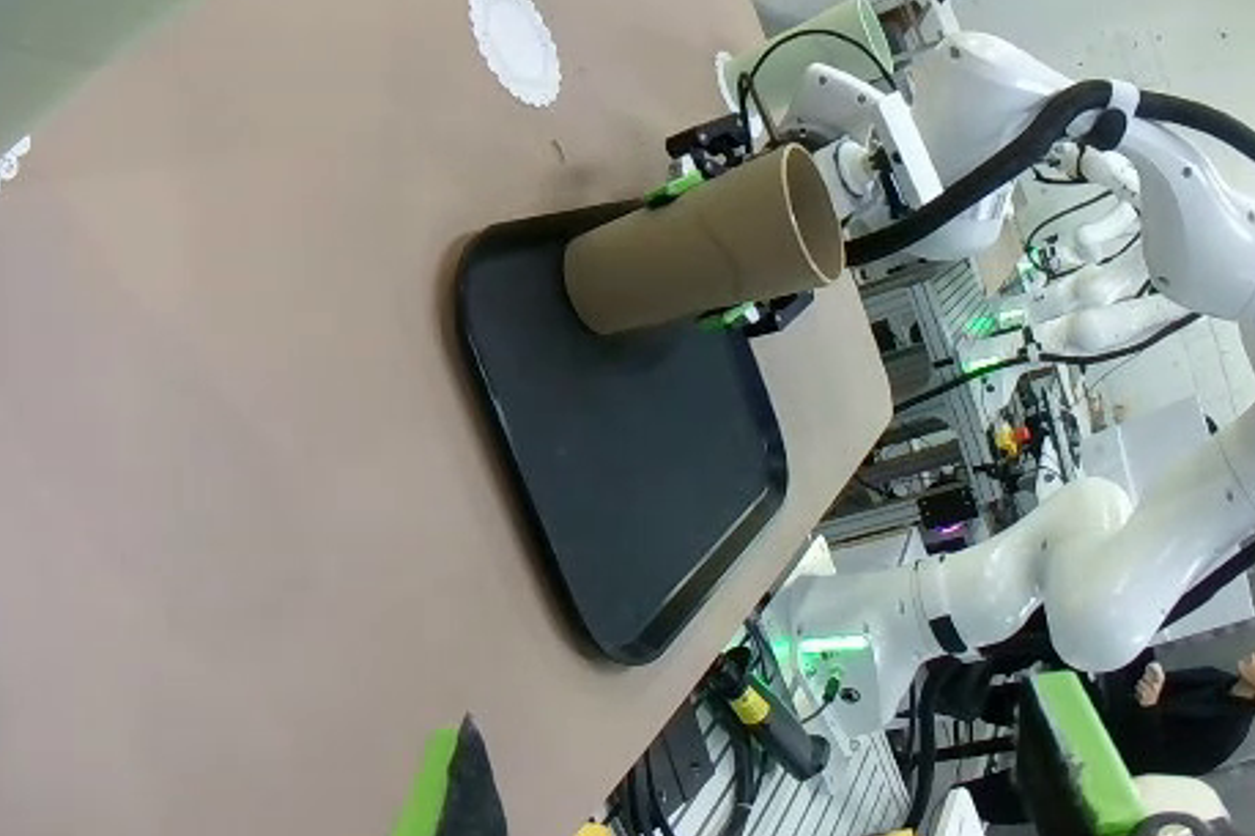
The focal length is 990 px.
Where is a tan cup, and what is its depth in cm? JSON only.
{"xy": [754, 237], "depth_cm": 55.1}
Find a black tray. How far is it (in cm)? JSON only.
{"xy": [639, 437], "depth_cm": 63.9}
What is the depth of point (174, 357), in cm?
33.2
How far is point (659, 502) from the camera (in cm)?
63.9
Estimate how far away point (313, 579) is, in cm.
36.7
